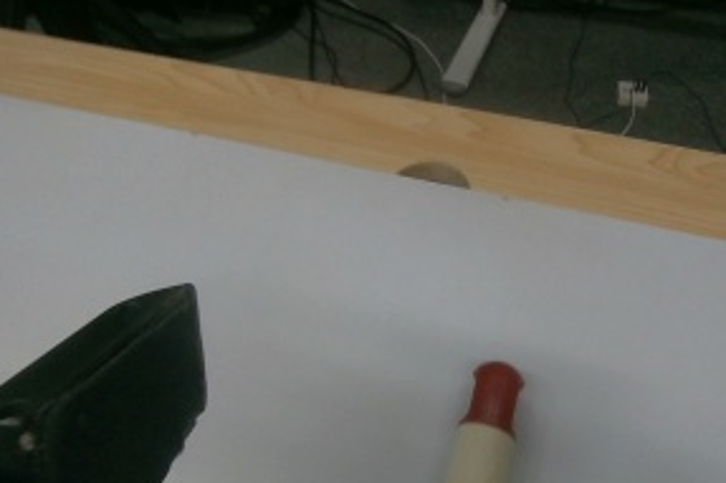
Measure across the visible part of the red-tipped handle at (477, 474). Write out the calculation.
Real size ≈ 2.4 cm
Endpoints: (447, 466), (508, 482)
Apparent size = √((508 - 447)² + (482 - 466)²) = 63 px
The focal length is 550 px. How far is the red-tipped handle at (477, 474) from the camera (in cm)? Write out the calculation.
Distance from the camera = focal length × real size / apparent size = 550 × 2.4 / 63 = 21.0 cm
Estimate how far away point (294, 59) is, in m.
1.537
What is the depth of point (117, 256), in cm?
28.9
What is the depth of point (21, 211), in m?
0.310
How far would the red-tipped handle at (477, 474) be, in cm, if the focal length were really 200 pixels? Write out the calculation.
Distance from the camera = focal length × real size / apparent size = 200 × 2.4 / 63 = 7.6 cm
